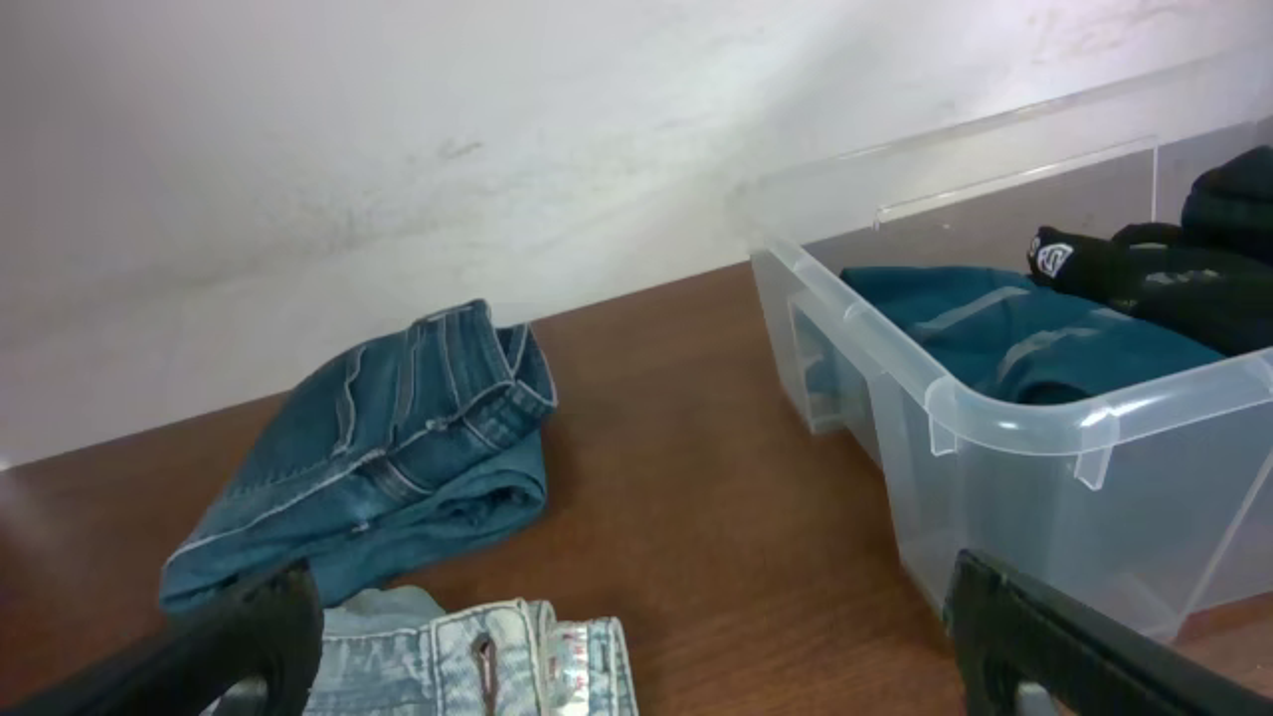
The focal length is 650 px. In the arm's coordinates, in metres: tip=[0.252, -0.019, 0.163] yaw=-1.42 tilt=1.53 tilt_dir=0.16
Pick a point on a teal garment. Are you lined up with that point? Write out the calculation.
Teal garment: at (1031, 345)
Going straight down, the gripper lands: below the image
Gap right in the image ≈ 0.156 m
Gap up in the image ≈ 0.182 m
Image right, in the arm's axes = (cos(yaw), sin(yaw)) = (cos(-1.42), sin(-1.42)) = (0.150, -0.989)
Image up, in the arm's axes = (-sin(yaw), cos(yaw)) = (0.989, 0.150)
Move = gap right × image right + gap up × image up = 0.156 × (0.150, -0.989) + 0.182 × (0.989, 0.150) = (0.203, -0.127) m
Goal = tip + move = (0.252, -0.019) + (0.203, -0.127) = (0.455, -0.146) m
Distance to move = √(0.203² + (-0.127)²) = 0.239 m
Lined up (within 0.02 m)? 0.239 ≥ 0.02, so no
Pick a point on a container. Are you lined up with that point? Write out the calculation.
Container: at (1102, 488)
Going straight down, the gripper lands: below the image
Gap right in the image ≈ 0.121 m
Gap up in the image ≈ 0.077 m
Image right, in the arm's axes = (cos(yaw), sin(yaw)) = (cos(-1.42), sin(-1.42)) = (0.150, -0.989)
Image up, in the arm's axes = (-sin(yaw), cos(yaw)) = (0.989, 0.150)
Move = gap right × image right + gap up × image up = 0.121 × (0.150, -0.989) + 0.077 × (0.989, 0.150) = (0.094, -0.108) m
Goal = tip + move = (0.252, -0.019) + (0.094, -0.108) = (0.346, -0.127) m
Distance to move = √(0.094² + (-0.108)²) = 0.143 m
Lined up (within 0.02 m)? 0.143 ≥ 0.02, so no
